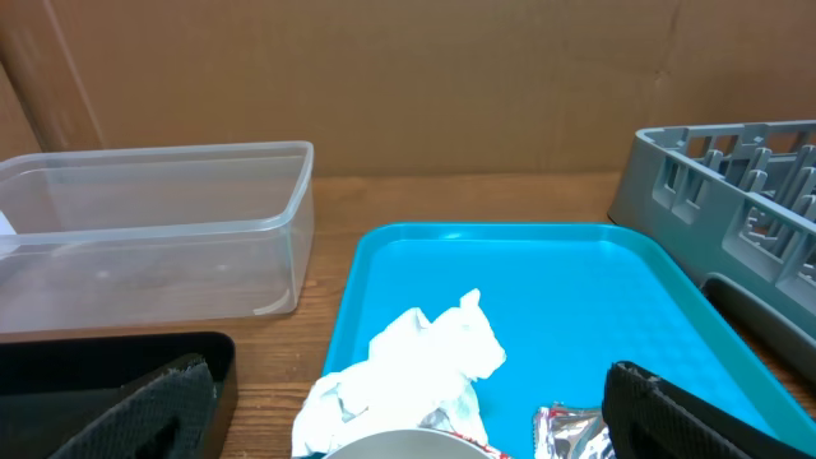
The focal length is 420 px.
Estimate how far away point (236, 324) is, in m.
0.35
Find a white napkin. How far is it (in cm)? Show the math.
Location: (406, 389)
Edge pixels: (321, 378), (501, 365)
Apparent span = √((501 − 321)² + (378 − 365)²) = 180 px
Physical span ≈ 11.2 cm
Distance from the camera = focal length × physical span / apparent span = 420 × 11.2 / 180 = 26.1 cm
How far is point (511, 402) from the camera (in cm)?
27.8
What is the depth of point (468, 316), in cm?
24.5
